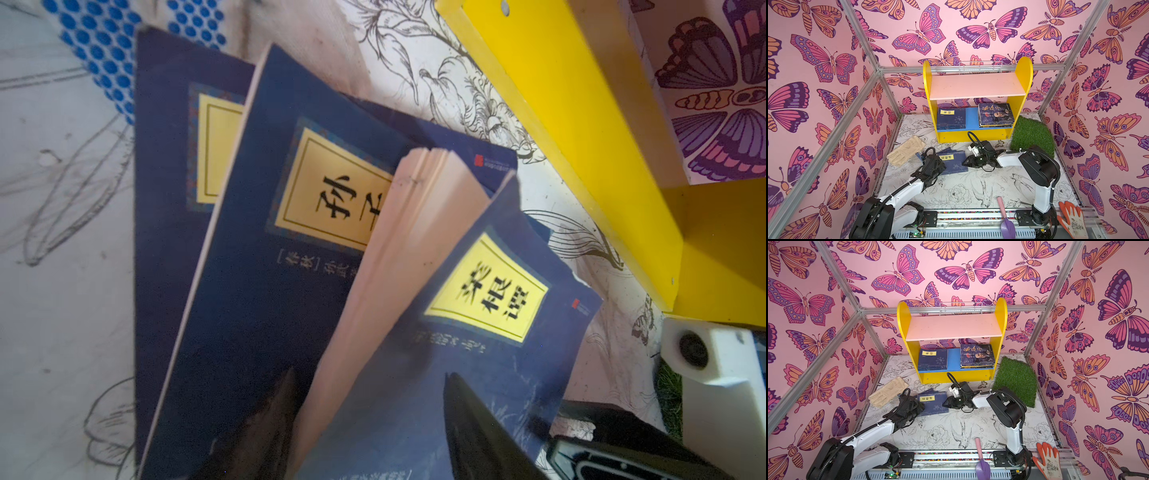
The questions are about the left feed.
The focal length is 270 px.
In the camera's picture, would you move the gripper up or down to point at the blue-dotted cloth at (x=104, y=41)?
The gripper, to aim squarely at the blue-dotted cloth at (x=104, y=41), must move in the image up.
What is the projected distance from the fingertips to the blue-dotted cloth at (x=104, y=41) along the approach direction in cm?
The axial distance from the jaws to the blue-dotted cloth at (x=104, y=41) is 3 cm.
how much left or right till im lined up with the blue-dotted cloth at (x=104, y=41)
In cm, please.
The left/right gap between the gripper fingers and the blue-dotted cloth at (x=104, y=41) measures 8 cm left.
